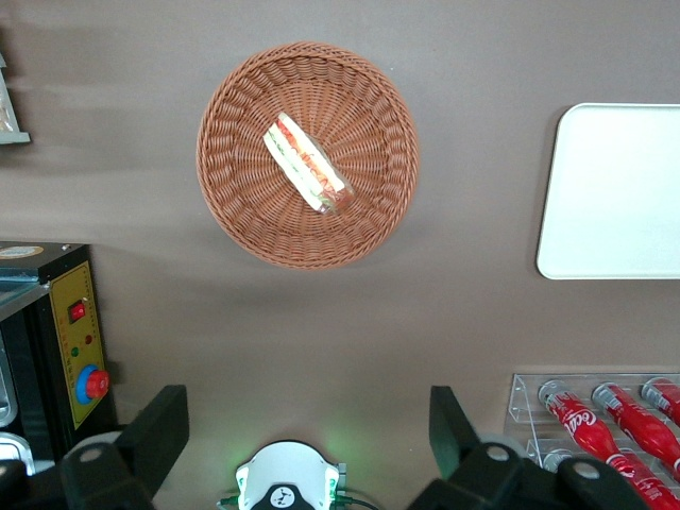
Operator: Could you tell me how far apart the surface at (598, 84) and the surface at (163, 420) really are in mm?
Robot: 684 mm.
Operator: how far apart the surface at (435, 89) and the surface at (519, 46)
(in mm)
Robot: 126 mm.
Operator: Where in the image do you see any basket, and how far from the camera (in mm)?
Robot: (239, 203), 593 mm
